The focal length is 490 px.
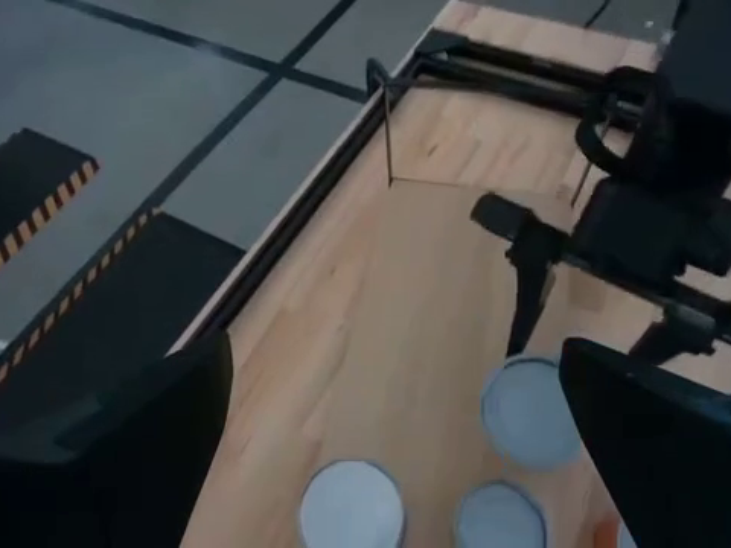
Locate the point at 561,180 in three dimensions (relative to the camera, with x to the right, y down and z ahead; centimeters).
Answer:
(23.9, -11.4, 60.3)

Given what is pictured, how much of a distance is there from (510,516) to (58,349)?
63.03 inches

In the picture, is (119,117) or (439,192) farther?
(119,117)

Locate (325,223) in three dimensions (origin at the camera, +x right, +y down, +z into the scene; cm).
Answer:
(-4.9, -6.2, 59.8)

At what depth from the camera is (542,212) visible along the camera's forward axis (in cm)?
53.0

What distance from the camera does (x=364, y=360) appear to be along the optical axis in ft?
1.511

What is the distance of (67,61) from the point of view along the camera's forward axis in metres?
2.311

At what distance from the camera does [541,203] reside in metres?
0.539

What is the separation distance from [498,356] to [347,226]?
0.796 feet

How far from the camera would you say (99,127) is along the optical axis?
6.761 feet

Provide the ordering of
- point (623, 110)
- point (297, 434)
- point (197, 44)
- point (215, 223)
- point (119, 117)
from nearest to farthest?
point (297, 434) → point (623, 110) → point (215, 223) → point (119, 117) → point (197, 44)

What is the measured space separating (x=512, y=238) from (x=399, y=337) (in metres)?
0.195

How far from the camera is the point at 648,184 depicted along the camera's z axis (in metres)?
0.266

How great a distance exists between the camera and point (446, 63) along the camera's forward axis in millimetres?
716

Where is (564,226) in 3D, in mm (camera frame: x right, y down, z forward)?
(207, -50, 512)

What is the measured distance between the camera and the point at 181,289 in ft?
5.267

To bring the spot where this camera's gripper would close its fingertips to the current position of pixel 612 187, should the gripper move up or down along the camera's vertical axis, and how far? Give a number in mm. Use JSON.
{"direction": "up", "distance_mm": 68}

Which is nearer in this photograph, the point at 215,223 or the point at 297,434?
the point at 297,434

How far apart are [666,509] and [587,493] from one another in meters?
0.401

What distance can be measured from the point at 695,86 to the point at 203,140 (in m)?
1.968

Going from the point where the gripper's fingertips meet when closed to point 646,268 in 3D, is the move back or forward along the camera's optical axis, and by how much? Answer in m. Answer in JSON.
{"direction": "forward", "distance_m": 0.154}

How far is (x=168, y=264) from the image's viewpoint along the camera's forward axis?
1.665 m

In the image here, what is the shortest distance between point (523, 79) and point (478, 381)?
1.521 feet

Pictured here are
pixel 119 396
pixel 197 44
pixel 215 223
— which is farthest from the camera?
pixel 197 44

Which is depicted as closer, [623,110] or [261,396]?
[261,396]

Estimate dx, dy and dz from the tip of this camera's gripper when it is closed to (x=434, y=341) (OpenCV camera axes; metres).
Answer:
(0.055, 0.043, 0.351)

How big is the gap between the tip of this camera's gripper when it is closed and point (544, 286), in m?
0.213
